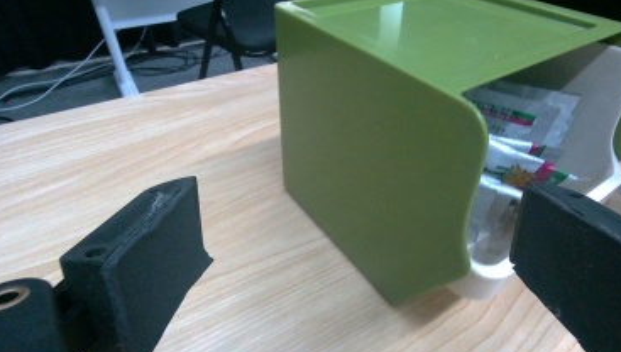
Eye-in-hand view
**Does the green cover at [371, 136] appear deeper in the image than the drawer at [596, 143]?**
No

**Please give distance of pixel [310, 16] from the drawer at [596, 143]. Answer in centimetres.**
Roughly 17.6 centimetres in a straight line.

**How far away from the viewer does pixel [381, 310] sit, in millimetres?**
Approximately 200 millimetres.

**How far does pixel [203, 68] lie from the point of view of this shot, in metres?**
Looks like 1.112 metres.

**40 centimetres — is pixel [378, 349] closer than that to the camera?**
Yes

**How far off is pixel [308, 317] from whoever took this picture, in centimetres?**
The camera is 19.7 centimetres from pixel [308, 317].

